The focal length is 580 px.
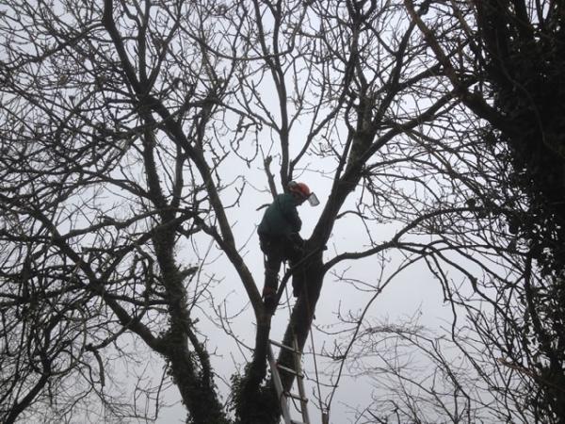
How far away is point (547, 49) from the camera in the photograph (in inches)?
159

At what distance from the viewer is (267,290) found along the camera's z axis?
238 inches

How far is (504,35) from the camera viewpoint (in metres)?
3.83

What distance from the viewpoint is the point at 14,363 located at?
4.16m

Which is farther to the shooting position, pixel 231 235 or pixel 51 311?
pixel 231 235

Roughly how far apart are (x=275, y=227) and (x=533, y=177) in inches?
119

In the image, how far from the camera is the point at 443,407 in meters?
4.53

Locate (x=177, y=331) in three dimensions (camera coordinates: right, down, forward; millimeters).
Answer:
(-1280, 1452, 7082)

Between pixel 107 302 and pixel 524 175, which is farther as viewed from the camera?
pixel 107 302

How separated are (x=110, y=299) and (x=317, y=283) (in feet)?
7.02

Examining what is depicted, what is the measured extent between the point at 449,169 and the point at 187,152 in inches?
124

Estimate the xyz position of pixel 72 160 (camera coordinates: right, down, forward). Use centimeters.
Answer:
(-161, -39, 445)

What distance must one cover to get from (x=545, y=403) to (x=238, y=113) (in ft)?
13.2

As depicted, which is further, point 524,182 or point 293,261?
point 293,261

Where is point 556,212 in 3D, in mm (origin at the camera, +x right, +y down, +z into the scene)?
(1904, 3, 4043)

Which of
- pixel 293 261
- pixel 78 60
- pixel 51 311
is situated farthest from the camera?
pixel 293 261

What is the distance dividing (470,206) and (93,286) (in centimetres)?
301

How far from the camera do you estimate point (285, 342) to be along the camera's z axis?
20.0 ft

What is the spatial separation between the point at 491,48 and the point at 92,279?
3452 millimetres

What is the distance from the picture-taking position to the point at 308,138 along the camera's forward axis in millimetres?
6387

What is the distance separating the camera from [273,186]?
6.61 meters

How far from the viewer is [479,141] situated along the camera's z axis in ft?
15.2

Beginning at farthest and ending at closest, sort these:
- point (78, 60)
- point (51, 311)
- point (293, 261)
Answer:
point (293, 261) → point (78, 60) → point (51, 311)
